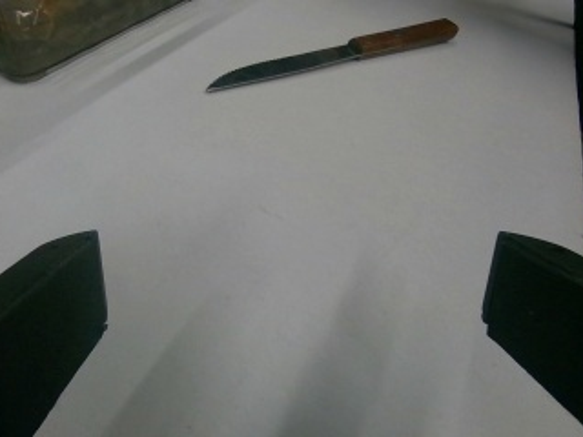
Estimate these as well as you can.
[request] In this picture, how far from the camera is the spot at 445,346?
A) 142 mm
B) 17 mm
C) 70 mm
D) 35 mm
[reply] A
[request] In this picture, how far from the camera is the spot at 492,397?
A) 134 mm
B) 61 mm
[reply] A
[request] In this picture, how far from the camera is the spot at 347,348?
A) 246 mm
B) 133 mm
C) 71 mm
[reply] B
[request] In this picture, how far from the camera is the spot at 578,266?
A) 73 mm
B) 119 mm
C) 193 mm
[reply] A
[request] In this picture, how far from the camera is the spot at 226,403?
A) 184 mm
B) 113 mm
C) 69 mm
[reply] B
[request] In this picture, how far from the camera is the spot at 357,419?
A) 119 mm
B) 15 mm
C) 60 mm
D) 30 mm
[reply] A
